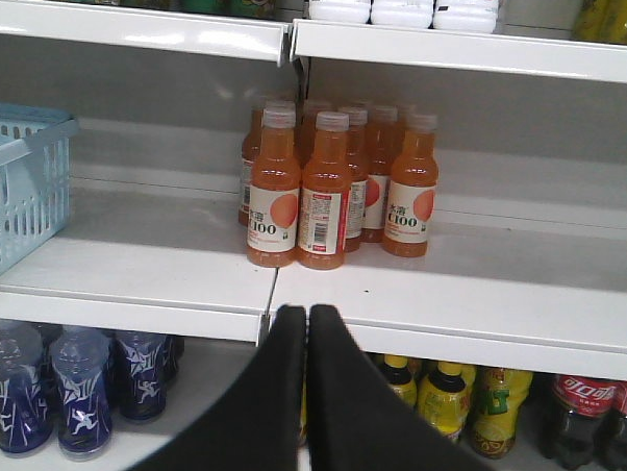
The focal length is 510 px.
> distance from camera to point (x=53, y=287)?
22.6 inches
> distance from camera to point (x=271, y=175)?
24.5 inches
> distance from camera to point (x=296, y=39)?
17.5 inches
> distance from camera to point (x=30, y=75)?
32.2 inches
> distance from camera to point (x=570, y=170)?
33.0 inches
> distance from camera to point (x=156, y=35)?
17.7 inches
